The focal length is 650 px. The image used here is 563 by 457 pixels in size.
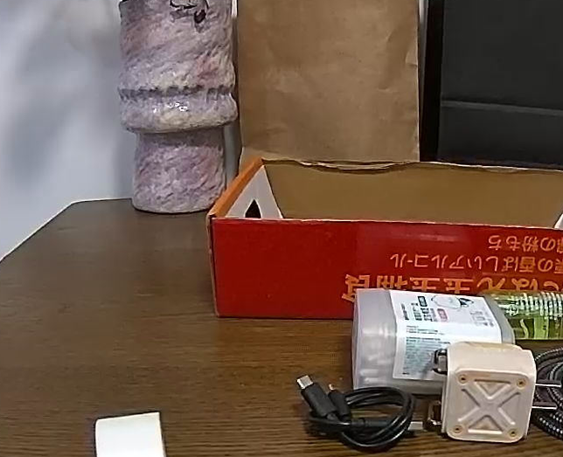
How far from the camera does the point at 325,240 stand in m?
0.419

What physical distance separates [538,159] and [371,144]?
0.619 ft

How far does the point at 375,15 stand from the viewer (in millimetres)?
708

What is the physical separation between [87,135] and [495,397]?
0.674 meters

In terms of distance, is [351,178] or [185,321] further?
[351,178]

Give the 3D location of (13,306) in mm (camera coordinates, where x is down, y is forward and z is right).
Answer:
(55, 484, -213)

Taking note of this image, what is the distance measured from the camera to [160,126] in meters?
0.684

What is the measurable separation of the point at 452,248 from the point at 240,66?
0.425 metres

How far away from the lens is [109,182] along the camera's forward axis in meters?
0.837

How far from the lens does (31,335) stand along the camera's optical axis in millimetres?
430

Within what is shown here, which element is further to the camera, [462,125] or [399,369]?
[462,125]

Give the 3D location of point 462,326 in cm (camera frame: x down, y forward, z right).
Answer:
(5.0, 32.6, 9.4)

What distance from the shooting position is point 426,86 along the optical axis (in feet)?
2.452

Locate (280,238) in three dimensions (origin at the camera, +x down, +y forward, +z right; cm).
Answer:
(0.7, 42.3, -0.1)

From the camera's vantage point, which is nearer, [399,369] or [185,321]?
[399,369]

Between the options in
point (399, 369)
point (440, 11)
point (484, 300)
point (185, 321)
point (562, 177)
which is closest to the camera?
point (399, 369)

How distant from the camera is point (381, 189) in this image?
637 millimetres

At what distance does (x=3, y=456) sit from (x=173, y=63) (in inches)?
18.51

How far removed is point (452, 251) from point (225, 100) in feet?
1.255

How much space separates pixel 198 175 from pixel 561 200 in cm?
38.8

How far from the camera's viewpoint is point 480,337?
32.0 centimetres

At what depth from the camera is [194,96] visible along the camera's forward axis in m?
0.684

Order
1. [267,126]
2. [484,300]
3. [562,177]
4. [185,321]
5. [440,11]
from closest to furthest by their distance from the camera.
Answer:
[484,300]
[185,321]
[562,177]
[440,11]
[267,126]
